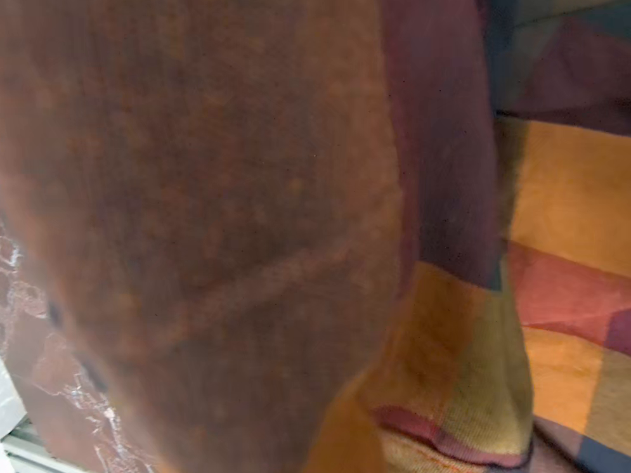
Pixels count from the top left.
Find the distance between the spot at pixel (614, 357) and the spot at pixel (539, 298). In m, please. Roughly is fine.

0.04m

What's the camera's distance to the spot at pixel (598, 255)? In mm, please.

122mm

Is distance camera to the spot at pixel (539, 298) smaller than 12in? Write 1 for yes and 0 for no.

1

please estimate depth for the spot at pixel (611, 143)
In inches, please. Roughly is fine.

4in

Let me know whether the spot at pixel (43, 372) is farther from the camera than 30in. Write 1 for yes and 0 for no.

0

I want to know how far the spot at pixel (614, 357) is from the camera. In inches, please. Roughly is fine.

6in

